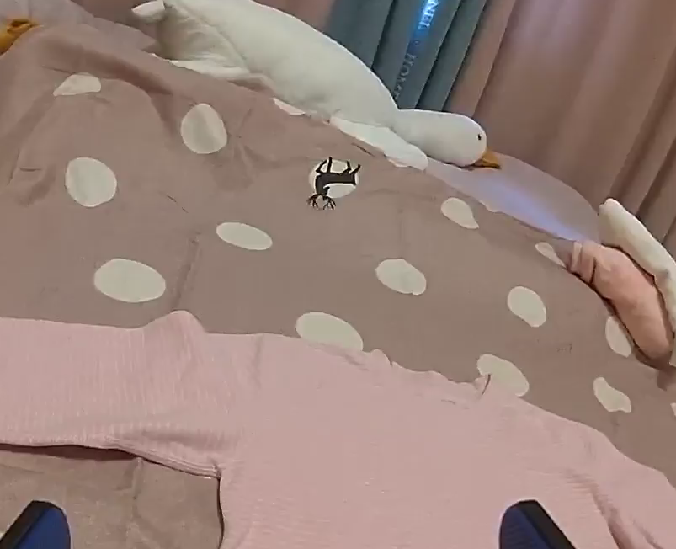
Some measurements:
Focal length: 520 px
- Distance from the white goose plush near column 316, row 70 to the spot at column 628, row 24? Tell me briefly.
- approx 113.3 centimetres
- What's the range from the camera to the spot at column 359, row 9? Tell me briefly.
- 132.6 centimetres from the camera.
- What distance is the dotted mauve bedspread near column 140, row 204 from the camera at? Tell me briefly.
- Its depth is about 56.8 centimetres.
